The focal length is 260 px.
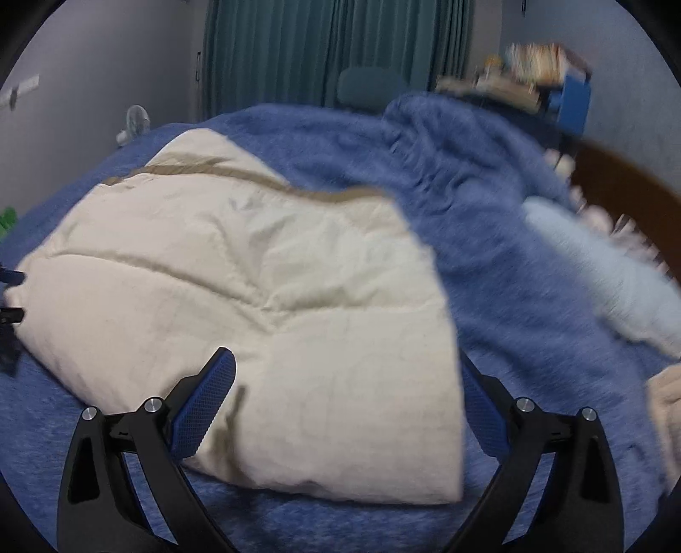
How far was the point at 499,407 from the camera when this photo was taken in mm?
67

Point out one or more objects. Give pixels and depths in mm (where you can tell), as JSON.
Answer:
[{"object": "blue blanket", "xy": [489, 238], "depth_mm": 314}, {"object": "small white fan", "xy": [136, 121]}, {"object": "pale pillow", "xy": [596, 263]}]

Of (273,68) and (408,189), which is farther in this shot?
(273,68)

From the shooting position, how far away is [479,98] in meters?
0.881

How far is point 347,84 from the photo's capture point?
103.7 cm

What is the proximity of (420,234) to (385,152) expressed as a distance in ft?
1.165

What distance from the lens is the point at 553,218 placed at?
37.8 cm

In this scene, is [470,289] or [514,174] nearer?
[470,289]

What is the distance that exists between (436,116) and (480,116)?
0.408ft

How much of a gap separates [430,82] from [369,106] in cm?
100.4

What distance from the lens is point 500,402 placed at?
6.9cm

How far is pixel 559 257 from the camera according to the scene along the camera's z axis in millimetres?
263

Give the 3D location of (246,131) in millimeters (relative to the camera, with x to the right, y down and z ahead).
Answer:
(-289, -450, 671)

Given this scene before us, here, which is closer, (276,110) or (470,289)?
(470,289)

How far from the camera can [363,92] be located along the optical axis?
106.5 centimetres

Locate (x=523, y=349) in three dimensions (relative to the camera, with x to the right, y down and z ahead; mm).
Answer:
(152, 59, 175)

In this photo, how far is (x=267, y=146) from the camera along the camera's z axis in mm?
553

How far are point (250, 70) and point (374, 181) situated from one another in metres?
2.229
